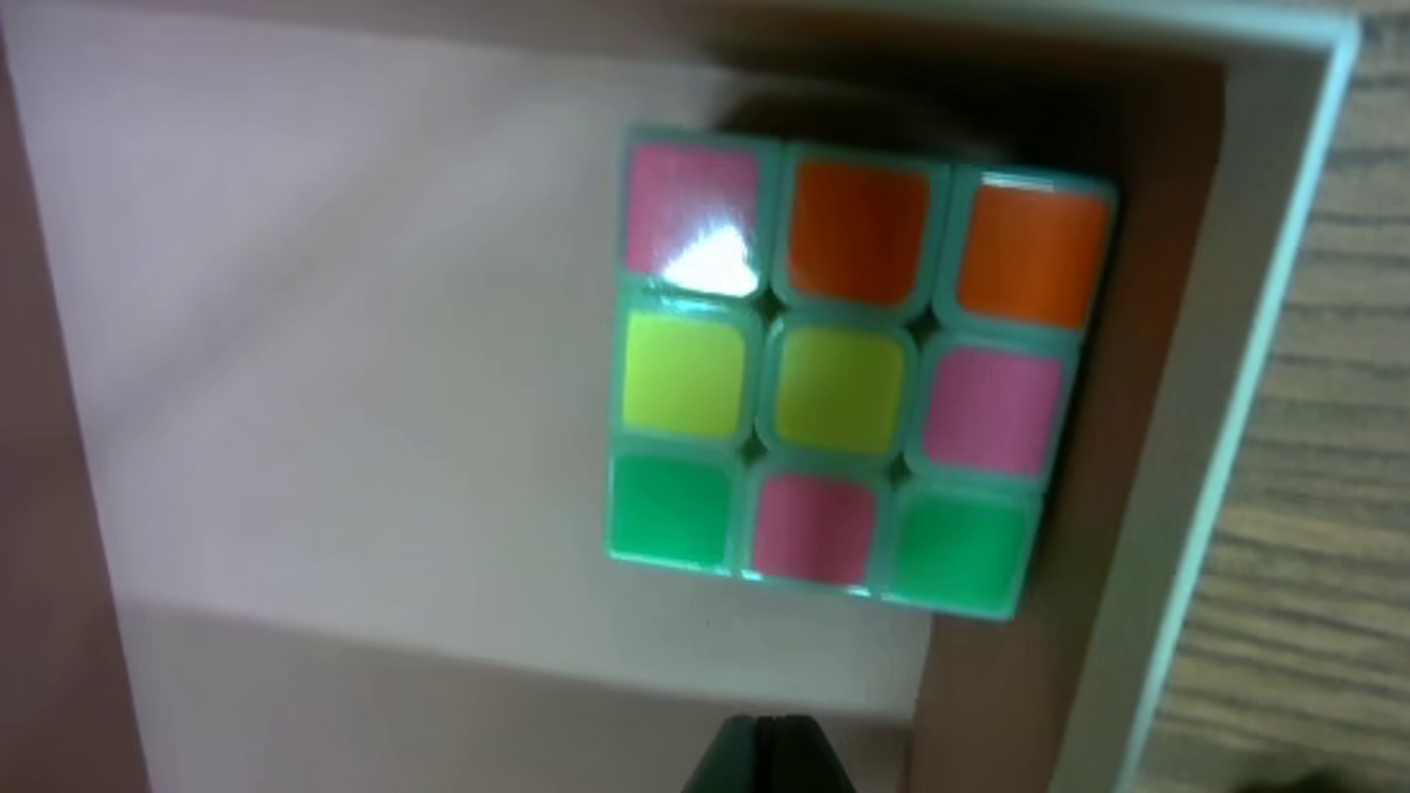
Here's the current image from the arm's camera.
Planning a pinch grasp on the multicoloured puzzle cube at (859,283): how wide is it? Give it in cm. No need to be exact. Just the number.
5
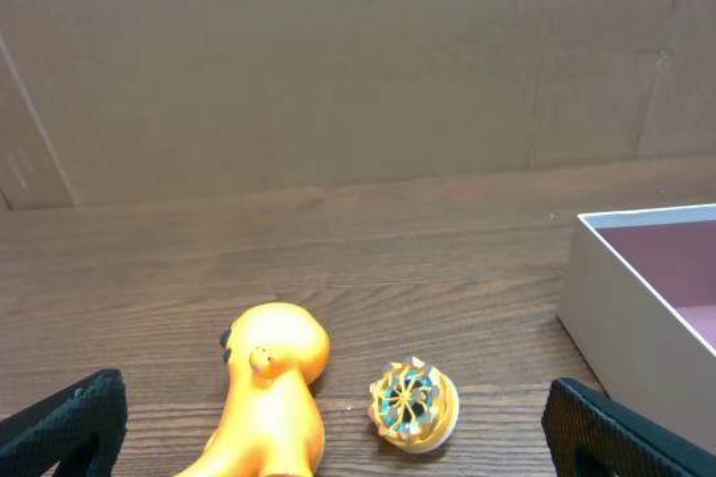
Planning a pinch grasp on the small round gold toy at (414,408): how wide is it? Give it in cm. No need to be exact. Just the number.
5
